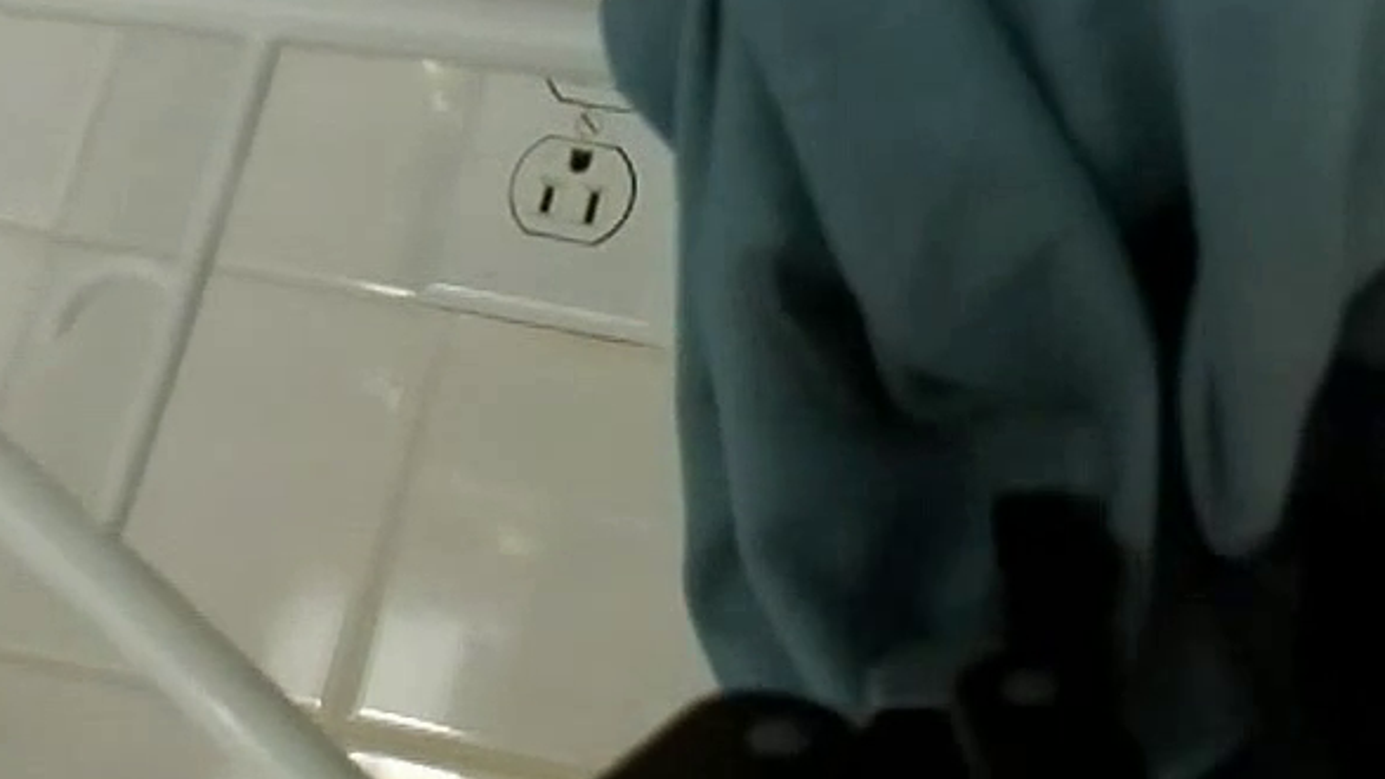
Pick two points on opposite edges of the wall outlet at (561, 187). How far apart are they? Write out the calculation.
True size ≈ 3.4 cm
Edge pixels: (513, 179), (634, 200)
Size in the image = √((634 − 513)² + (200 − 179)²) = 123 px
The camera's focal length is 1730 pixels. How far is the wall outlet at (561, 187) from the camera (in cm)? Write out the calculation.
Depth = focal length × true size / size in the image = 1730 × 3.4 / 123 = 47.8 cm
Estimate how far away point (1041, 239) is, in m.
0.145
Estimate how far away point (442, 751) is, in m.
0.437
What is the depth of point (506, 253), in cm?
46.5
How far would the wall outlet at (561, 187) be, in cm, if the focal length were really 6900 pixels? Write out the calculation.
Depth = focal length × true size / size in the image = 6900 × 3.4 / 123 = 190.7 cm
